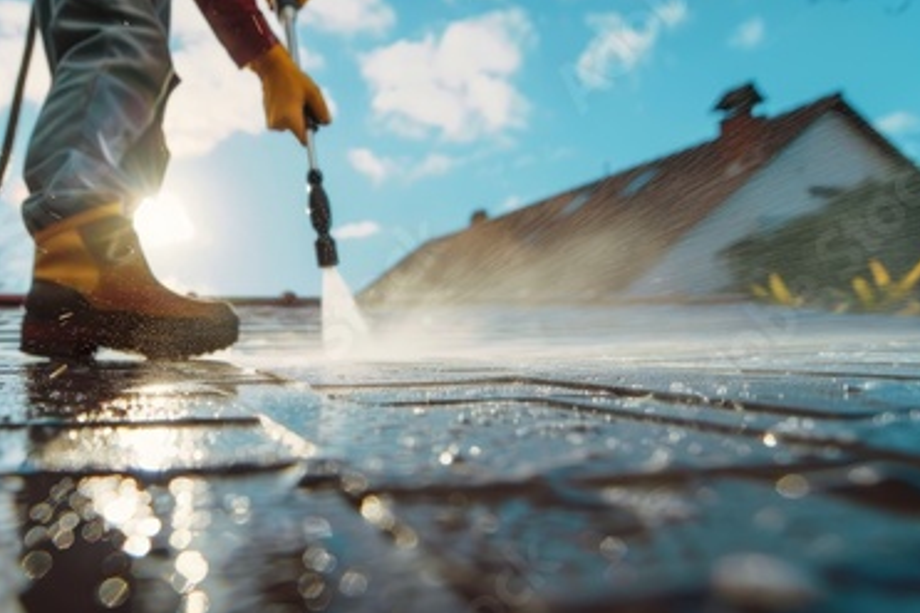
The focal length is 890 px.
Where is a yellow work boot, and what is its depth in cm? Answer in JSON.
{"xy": [112, 296], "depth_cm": 107.2}
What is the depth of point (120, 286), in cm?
107.9
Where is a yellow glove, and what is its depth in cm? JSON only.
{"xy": [288, 93], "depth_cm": 143.8}
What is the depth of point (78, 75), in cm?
109.4
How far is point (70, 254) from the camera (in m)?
1.073
